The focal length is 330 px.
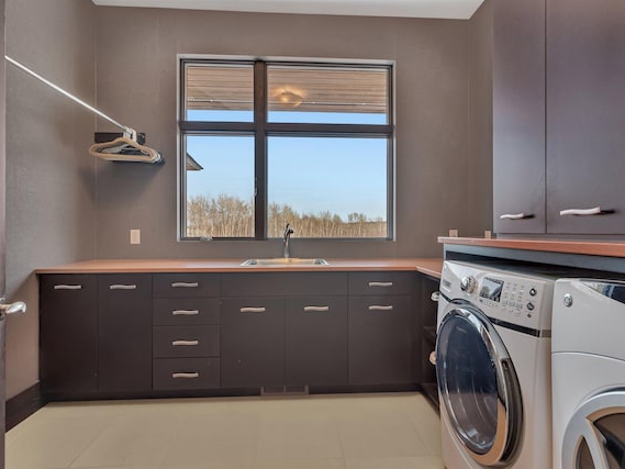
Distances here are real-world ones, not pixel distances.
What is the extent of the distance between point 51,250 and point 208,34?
202cm

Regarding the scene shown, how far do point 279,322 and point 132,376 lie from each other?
3.26 ft

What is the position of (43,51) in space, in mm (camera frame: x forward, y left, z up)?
(2079, 1725, 1174)

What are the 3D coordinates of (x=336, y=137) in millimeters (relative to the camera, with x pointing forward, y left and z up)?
(2848, -209, 841)

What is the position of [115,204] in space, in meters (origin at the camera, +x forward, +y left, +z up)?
(2.63, 1.59, 0.24)

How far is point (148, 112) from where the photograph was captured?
265cm

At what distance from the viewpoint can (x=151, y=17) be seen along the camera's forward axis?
8.59 feet

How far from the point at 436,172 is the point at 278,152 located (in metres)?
1.37

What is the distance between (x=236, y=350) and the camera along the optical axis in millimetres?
2140

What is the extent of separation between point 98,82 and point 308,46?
67.7 inches

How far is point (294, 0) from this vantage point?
256 centimetres

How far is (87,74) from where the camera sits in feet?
8.27

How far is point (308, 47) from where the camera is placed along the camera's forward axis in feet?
8.97

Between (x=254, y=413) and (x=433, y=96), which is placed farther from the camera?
(x=433, y=96)

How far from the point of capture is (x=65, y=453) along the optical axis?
1.63 m

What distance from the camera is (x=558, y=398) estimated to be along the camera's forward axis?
0.84 meters

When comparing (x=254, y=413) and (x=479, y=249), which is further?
(x=254, y=413)

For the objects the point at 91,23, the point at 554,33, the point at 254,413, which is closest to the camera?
the point at 554,33

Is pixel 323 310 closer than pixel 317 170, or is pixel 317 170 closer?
pixel 323 310

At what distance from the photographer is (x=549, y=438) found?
2.96ft

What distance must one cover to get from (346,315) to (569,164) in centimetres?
147

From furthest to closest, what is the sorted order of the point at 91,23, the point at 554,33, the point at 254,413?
1. the point at 91,23
2. the point at 254,413
3. the point at 554,33

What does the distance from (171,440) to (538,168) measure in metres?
2.18
